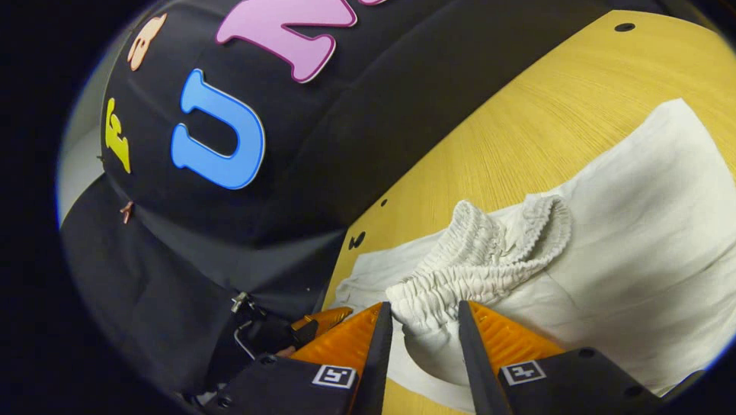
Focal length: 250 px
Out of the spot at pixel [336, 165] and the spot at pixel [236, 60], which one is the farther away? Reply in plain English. Probably the spot at pixel [336, 165].
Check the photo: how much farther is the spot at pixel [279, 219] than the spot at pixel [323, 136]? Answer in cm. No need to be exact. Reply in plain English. It's 20 cm farther away.
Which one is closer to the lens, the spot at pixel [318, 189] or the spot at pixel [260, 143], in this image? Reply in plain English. The spot at pixel [260, 143].
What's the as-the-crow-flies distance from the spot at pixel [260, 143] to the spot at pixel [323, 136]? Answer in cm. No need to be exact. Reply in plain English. Roughly 15 cm.
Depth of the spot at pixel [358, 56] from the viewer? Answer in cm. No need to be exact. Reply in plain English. It's about 38 cm away.
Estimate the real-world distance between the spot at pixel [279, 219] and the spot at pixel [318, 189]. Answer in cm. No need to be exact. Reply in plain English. Somewhere around 18 cm.
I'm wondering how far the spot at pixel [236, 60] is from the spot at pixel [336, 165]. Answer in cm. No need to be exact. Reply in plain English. It's about 37 cm.
